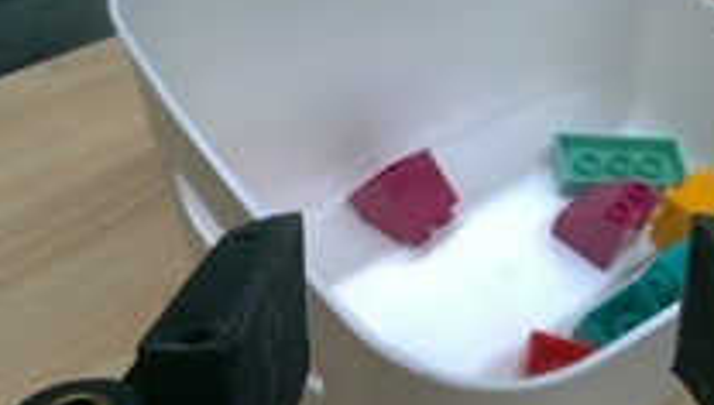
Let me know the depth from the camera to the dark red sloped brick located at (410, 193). Its depth is about 330 millimetres.
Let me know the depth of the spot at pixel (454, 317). Its depth is about 316 millimetres.
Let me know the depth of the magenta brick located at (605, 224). Its depth is about 316 millimetres.
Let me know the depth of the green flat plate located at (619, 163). Its depth is about 365 millimetres.
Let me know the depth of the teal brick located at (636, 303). Its depth is about 290 millimetres.
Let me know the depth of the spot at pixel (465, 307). Its depth is about 320 millimetres.
